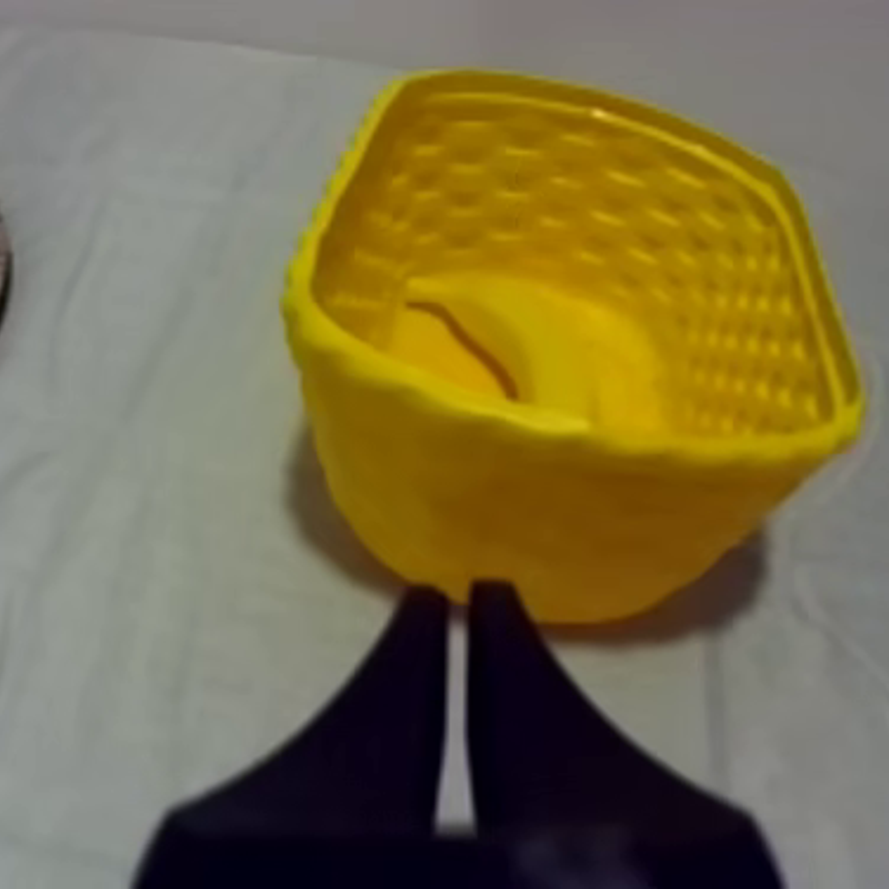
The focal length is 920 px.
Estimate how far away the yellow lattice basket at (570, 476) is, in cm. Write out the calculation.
Real span: about 16.4 cm
Edge pixels: (292, 265), (839, 447)
Span in pixels = sqrt((839 - 292)^2 + (447 - 265)^2) = 576 px
Depth = focal length * real span / span in pixels = 920 * 16.4 / 576 = 26.2 cm
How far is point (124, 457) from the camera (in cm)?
32.9
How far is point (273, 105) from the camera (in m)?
0.534
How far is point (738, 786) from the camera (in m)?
0.287
